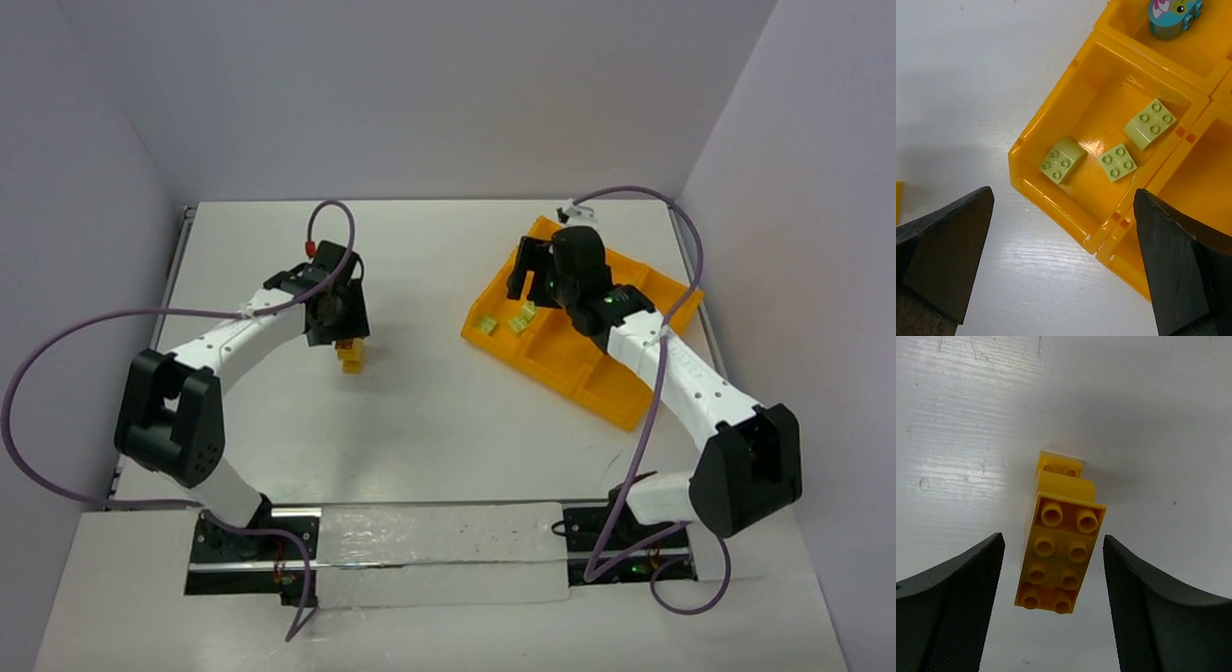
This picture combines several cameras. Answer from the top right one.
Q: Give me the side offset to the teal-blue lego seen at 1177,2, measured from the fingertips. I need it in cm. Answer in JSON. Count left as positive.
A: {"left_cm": -10.5}
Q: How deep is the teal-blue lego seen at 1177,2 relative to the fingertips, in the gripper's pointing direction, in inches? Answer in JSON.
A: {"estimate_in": 8.4}
